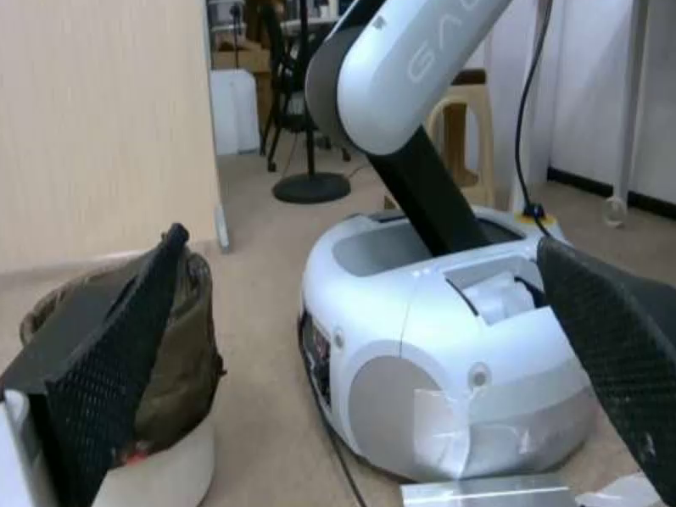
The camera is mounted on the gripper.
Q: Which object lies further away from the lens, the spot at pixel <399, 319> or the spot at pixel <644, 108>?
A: That would be the spot at pixel <644, 108>.
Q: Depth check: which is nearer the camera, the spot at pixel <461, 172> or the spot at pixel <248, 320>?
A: Pretty sure it's the spot at pixel <248, 320>.
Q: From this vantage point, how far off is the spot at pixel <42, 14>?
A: Its depth is about 1.26 metres.
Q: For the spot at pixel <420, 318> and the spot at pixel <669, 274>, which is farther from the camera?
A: The spot at pixel <669, 274> is more distant.
